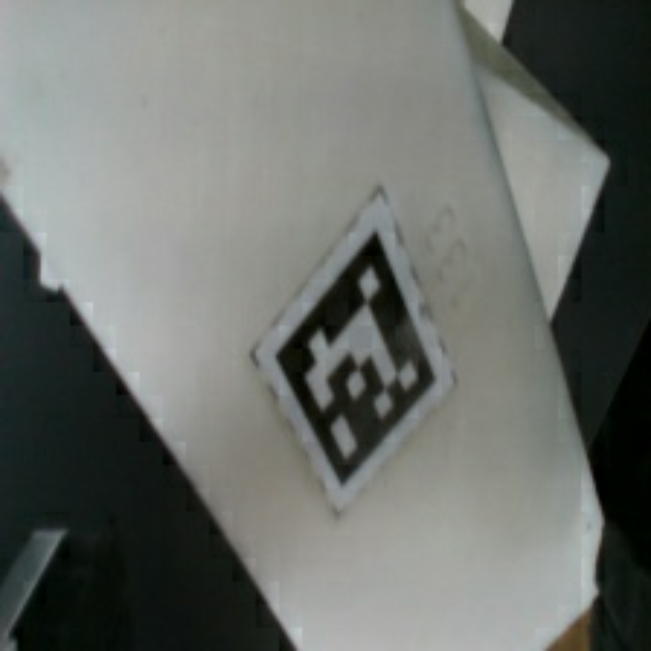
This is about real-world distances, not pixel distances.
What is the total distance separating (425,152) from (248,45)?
2.7 centimetres

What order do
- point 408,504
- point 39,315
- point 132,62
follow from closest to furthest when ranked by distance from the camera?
point 132,62 < point 408,504 < point 39,315

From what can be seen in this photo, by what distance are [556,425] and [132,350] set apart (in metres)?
0.075

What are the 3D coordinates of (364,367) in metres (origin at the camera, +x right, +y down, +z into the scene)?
(0.006, 0.004, 0.077)

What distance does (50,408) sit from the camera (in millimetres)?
267

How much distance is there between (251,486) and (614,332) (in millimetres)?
284

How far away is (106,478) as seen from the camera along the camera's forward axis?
28.5 cm

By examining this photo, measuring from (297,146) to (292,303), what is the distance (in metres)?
0.014

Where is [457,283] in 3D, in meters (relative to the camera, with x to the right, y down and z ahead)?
(0.021, -0.003, 0.075)

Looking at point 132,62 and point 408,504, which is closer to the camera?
point 132,62

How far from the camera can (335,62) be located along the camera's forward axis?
64 millimetres

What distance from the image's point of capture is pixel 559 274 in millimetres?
114

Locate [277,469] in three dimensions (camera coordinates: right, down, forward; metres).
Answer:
(-0.009, 0.015, 0.082)

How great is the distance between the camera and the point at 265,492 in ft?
0.272

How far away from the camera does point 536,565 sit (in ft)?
0.309

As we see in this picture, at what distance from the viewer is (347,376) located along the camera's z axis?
0.077 meters

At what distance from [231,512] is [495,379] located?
0.049 meters

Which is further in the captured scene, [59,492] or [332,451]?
[59,492]

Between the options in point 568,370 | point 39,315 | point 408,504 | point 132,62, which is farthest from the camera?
point 568,370

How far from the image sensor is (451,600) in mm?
94

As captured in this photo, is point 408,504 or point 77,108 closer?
point 77,108

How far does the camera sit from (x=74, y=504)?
0.288 metres

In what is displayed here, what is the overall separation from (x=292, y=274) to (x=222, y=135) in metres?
0.016
